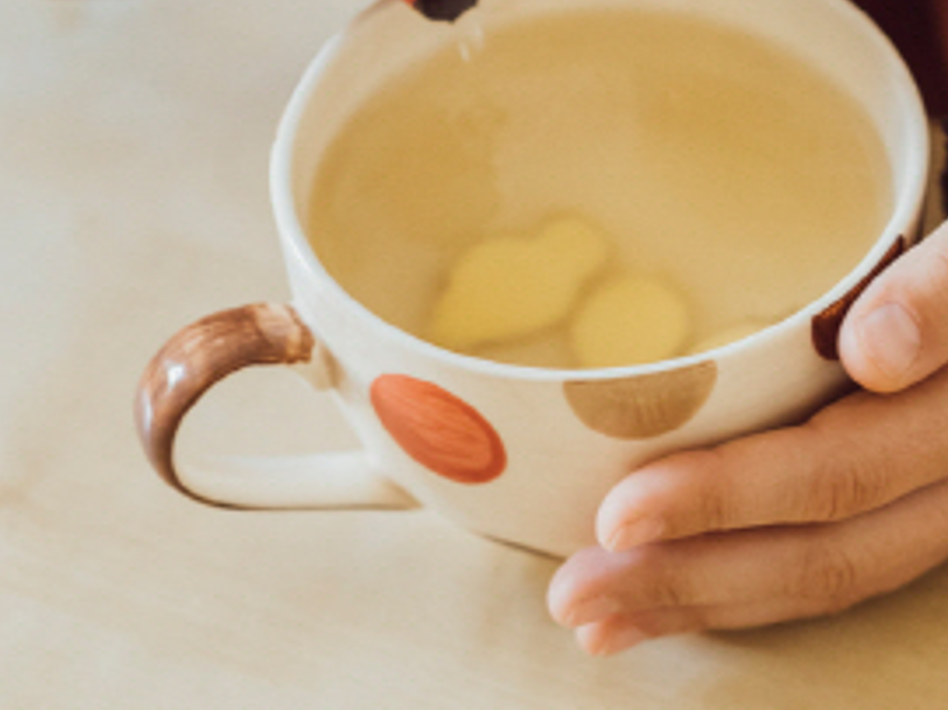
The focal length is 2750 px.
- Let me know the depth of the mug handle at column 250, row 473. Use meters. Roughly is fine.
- 0.45 m
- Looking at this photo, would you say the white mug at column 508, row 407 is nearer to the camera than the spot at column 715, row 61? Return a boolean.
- True
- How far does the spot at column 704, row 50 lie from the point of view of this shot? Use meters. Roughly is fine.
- 0.49 m
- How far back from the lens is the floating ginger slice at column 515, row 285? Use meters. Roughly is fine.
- 0.46 m
